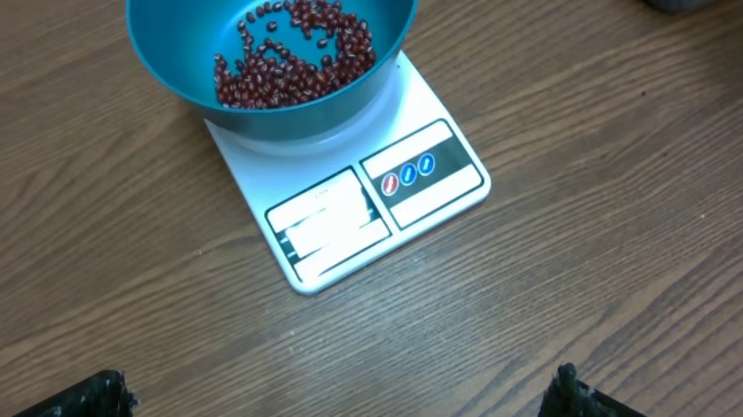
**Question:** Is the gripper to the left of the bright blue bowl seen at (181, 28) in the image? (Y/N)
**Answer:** N.

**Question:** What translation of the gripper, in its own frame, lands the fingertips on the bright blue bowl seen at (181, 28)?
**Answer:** Shift 10.6 cm to the left, 7.3 cm up and 24.7 cm forward.

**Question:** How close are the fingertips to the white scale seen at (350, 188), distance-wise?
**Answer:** It's 21.0 cm.

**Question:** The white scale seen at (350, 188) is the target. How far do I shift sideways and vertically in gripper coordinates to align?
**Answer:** The alignment correction needed for the white scale seen at (350, 188) in gripper coordinates is 0.6 cm to the right and 2.5 cm down.

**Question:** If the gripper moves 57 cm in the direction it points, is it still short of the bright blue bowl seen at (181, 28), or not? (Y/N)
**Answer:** N.

